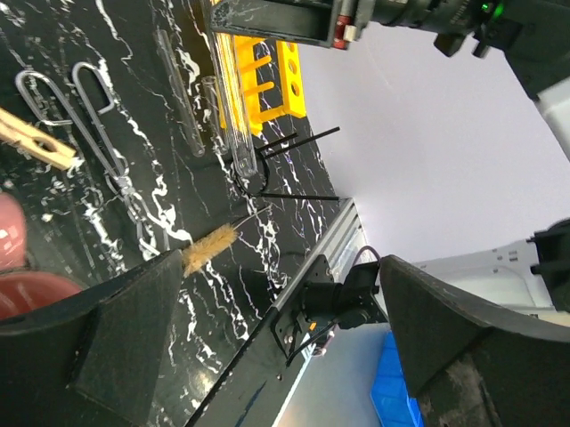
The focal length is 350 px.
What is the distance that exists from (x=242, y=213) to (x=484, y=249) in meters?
0.560

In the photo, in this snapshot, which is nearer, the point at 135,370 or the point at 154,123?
the point at 135,370

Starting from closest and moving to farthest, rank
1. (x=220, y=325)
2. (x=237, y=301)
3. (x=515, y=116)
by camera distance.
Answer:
1. (x=220, y=325)
2. (x=237, y=301)
3. (x=515, y=116)

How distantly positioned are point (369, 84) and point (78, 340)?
69.8cm

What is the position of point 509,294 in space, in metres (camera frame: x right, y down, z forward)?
(0.240, 0.083, 0.369)

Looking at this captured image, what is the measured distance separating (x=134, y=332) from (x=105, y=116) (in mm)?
304

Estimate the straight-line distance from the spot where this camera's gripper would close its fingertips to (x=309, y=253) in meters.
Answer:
0.486

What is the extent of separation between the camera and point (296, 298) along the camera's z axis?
56.0 centimetres

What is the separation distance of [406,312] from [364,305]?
15.31 inches

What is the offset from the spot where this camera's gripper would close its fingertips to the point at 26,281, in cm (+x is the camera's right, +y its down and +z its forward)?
(-12.6, 1.3, 1.9)

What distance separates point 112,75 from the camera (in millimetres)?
351

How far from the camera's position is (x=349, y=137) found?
29.49 inches

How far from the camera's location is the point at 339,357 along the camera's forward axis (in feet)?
2.199

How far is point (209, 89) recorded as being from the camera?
0.466 meters

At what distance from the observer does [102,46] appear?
34.6 cm

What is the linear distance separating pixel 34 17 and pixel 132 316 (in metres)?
0.331

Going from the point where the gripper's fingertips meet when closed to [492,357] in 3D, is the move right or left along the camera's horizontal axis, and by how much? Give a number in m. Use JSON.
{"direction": "right", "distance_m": 0.044}

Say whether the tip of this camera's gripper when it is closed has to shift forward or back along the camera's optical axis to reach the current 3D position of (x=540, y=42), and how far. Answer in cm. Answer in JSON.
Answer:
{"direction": "forward", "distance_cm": 8.3}

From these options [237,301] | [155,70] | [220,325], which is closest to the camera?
[155,70]

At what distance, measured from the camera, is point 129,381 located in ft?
0.320

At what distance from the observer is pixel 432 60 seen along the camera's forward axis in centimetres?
61.1

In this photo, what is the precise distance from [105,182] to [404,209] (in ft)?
2.064

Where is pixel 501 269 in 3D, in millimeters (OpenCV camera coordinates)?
(236, 58, 376)

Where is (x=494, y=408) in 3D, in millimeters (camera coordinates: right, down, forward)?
(43, 40, 71)

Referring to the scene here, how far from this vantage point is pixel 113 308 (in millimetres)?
87

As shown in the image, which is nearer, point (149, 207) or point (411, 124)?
point (149, 207)
